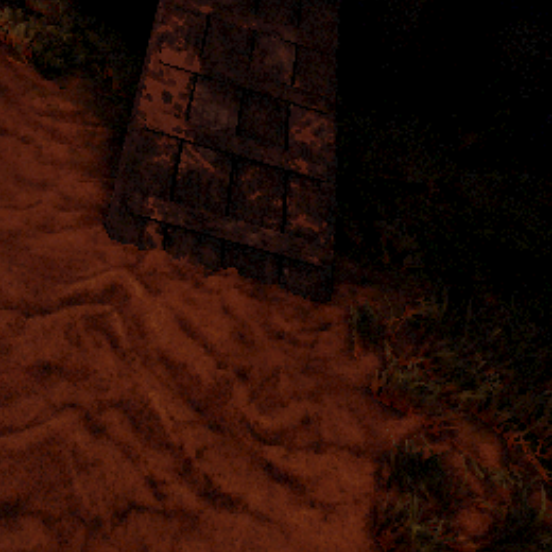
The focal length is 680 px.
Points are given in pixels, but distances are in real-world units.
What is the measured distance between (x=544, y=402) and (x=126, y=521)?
1.89 metres

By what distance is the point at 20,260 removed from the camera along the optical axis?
2.66 metres

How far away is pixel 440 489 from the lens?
2.74 m

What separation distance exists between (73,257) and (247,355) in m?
0.81

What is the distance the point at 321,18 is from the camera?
3.98 m

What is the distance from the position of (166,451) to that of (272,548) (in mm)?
427

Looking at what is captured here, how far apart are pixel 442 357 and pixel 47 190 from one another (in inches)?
73.8

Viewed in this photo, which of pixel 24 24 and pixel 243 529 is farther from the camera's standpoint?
pixel 24 24

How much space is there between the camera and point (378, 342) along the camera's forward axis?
3.24 meters

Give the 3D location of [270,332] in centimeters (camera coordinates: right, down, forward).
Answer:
(-4, 21, 300)

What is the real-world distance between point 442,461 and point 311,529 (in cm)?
70

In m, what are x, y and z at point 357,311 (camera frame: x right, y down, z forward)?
(0.33, 0.13, 3.20)

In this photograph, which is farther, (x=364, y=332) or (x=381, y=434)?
(x=364, y=332)

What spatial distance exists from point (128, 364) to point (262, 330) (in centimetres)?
65

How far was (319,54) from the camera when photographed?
12.7 ft

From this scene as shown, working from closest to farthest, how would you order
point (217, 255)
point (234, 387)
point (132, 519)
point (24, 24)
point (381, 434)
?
point (132, 519) < point (234, 387) < point (381, 434) < point (217, 255) < point (24, 24)

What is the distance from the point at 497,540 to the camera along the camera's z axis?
2.79 meters

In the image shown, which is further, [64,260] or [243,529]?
[64,260]

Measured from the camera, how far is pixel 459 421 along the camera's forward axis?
310 centimetres

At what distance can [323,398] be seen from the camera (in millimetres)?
2890

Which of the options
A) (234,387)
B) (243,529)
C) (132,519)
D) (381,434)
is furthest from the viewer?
(381,434)

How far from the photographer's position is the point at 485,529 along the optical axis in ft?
9.13
